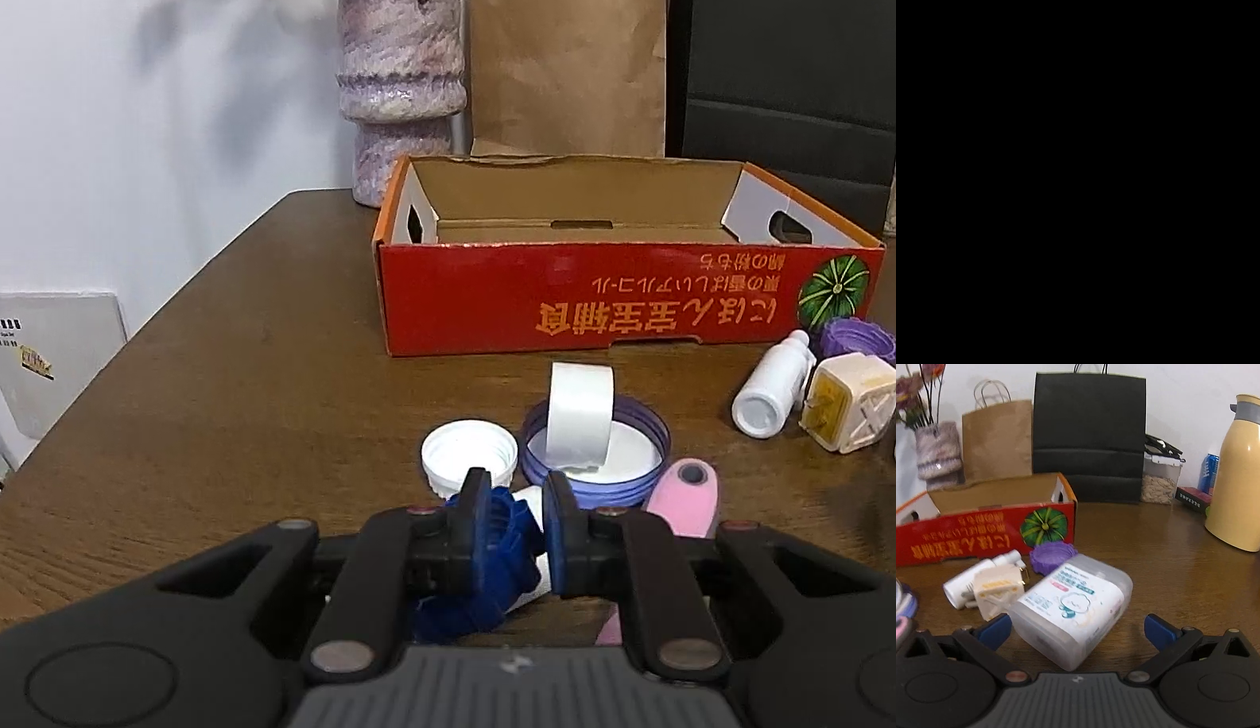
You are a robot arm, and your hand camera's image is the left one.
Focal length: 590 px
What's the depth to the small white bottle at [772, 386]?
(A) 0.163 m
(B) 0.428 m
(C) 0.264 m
(C)
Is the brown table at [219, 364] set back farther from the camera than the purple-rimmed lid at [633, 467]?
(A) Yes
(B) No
(A)
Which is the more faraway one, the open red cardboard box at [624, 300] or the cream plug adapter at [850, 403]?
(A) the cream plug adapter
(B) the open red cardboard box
(B)
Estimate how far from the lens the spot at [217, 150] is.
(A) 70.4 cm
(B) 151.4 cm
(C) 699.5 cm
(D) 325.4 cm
(A)
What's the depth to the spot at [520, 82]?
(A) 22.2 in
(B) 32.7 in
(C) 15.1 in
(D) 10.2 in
(A)
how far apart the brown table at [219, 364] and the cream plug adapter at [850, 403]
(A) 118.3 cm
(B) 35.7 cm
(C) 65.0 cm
(B)
